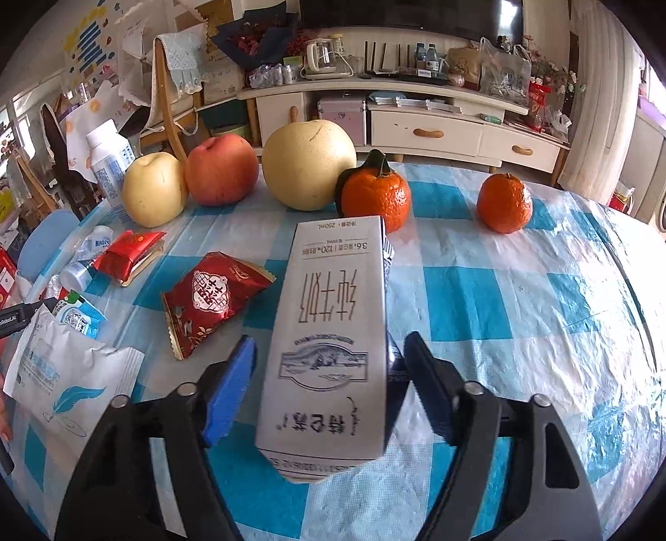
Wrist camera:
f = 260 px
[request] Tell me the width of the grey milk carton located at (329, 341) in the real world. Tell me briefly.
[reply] The grey milk carton located at (329, 341) is roughly 6 centimetres across.
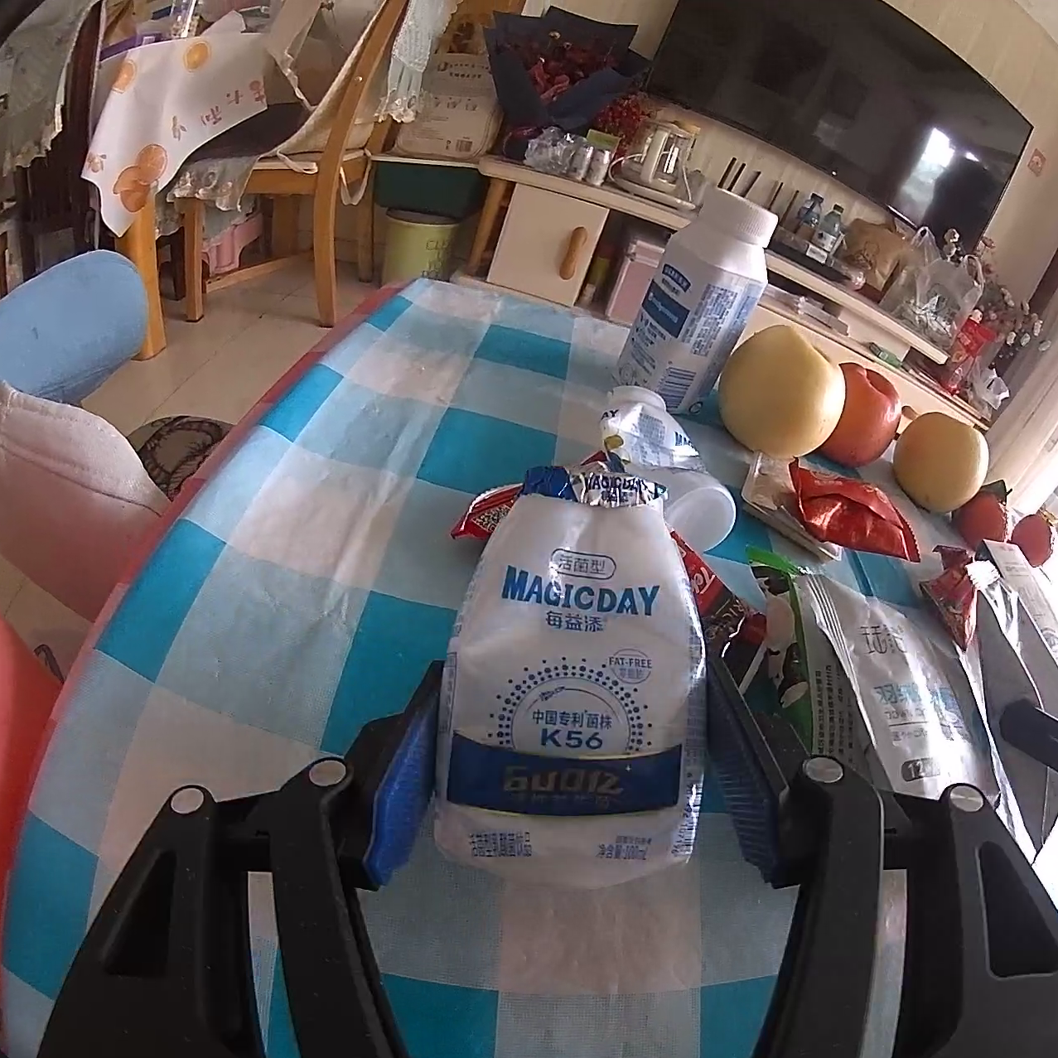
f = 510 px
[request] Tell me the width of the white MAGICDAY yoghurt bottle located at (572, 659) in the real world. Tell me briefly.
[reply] The white MAGICDAY yoghurt bottle located at (572, 659) is roughly 5 centimetres across.
